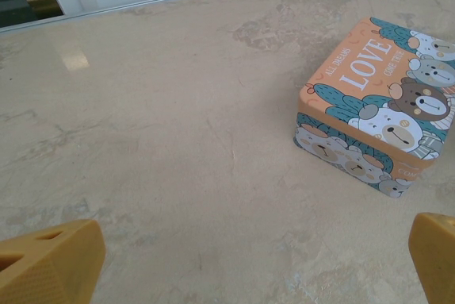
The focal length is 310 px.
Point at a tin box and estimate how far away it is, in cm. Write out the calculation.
Pixel: (380, 110)
Edge pixels: (311, 78), (448, 130)
Size in pixels = sqrt((448 - 311)^2 + (130 - 78)^2) = 147 px
Real size: about 12.8 cm
Depth = focal length * real size / size in pixels = 310 * 12.8 / 147 = 27.0 cm
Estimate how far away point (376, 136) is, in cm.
25.9
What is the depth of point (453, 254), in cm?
7.5
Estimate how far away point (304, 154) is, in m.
0.336
